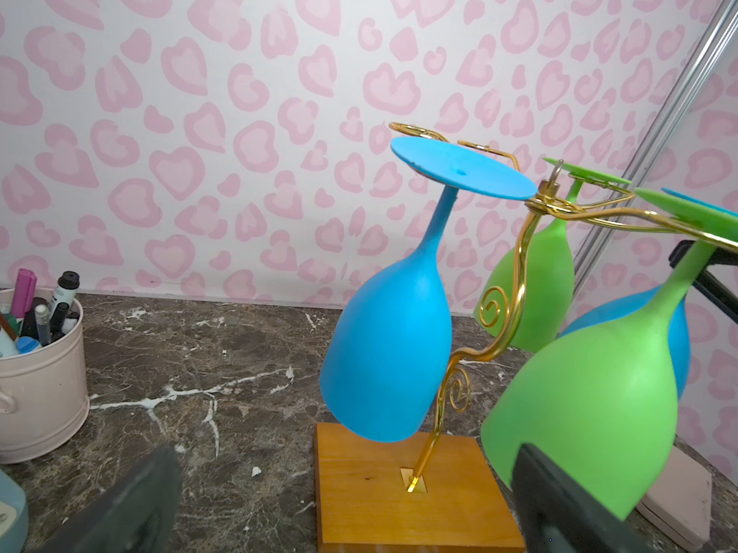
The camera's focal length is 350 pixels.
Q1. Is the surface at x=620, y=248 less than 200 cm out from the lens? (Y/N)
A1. Y

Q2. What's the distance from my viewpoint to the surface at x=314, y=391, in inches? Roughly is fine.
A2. 19 in or so.

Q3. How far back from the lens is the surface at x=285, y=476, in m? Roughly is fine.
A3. Around 0.36 m.

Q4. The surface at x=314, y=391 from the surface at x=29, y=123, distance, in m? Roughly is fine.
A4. Approximately 0.49 m.

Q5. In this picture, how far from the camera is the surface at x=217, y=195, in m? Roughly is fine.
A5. That's 0.52 m.

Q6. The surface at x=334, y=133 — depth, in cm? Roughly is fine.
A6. Maybe 55 cm.

